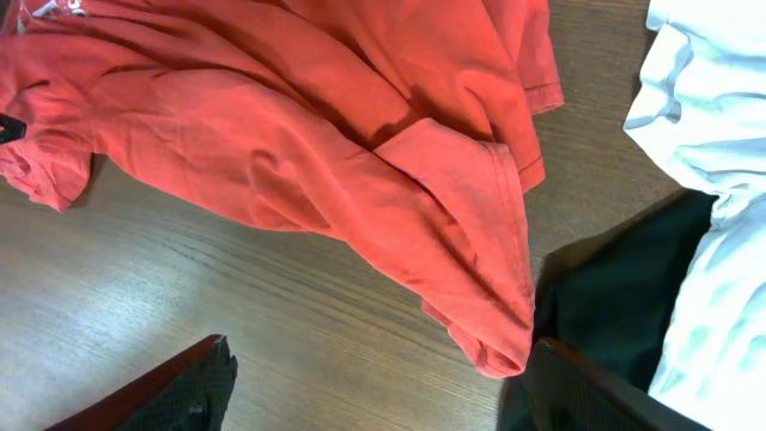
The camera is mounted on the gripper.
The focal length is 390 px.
Q1. Please say which is farther from the gripper's fingertips: the white garment @ (695, 123) or the black garment @ (605, 309).
A1. white garment

Q2. To reach the red fabric @ (315, 114), does the black garment @ (605, 309) need to go left or right, judging by the image?
A2. left

Q3. Say the robot moves its gripper 10 cm forward in the direction it's pointing. Would the fingertips end up short of where they'd be level with the red fabric @ (315, 114)? Return a boolean.
A3. True

Q4. The black garment @ (605, 309) stays where it is. Does the red fabric @ (315, 114) need to move up or down in the image to get there?
A4. down

